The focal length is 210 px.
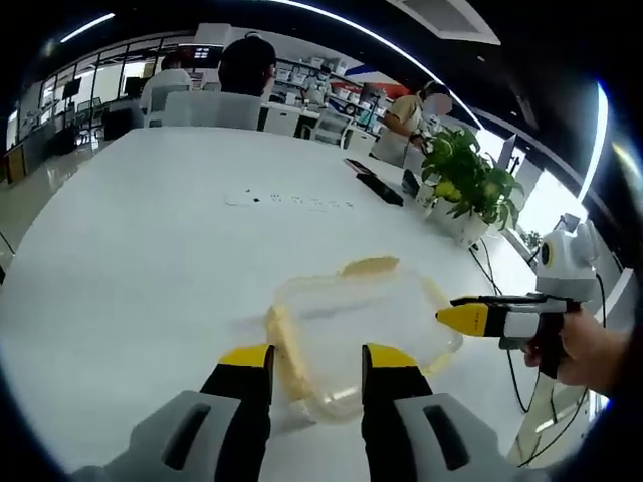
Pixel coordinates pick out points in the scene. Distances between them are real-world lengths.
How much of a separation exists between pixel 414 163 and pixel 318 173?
995 millimetres

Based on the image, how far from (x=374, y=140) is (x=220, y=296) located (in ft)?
11.261

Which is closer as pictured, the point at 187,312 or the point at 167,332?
the point at 167,332

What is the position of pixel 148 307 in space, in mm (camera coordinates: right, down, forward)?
(-168, 58, 154)

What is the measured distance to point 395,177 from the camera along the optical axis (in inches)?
34.94

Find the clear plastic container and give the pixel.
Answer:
(352, 326)

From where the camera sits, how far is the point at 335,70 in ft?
13.194

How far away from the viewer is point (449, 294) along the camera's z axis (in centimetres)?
34.0

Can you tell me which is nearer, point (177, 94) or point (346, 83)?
point (177, 94)

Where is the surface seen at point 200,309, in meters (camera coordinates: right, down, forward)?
(-0.116, 0.060, 0.180)

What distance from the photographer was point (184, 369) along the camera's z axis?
0.431 ft

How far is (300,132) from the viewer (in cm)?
273.5

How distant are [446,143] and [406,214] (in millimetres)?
252

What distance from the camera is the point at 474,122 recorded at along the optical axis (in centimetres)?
408.5

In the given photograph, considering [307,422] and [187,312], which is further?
[187,312]

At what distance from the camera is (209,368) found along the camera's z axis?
142 mm

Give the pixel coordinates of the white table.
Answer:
(131, 251)

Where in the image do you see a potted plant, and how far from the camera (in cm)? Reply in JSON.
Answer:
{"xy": [467, 181], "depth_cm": 45.7}

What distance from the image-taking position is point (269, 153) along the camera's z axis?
58.0 centimetres

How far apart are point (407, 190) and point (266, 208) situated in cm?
58.4
